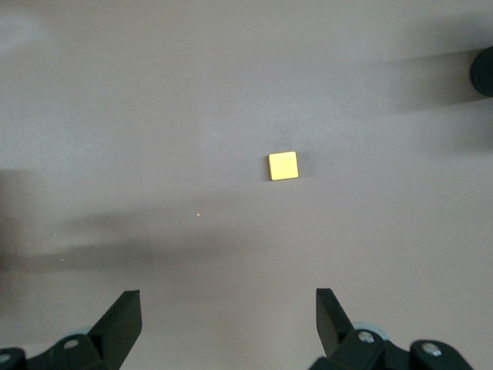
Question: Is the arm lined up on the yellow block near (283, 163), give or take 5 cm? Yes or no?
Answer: no

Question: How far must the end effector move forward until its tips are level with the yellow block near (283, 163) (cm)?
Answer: 41.6 cm

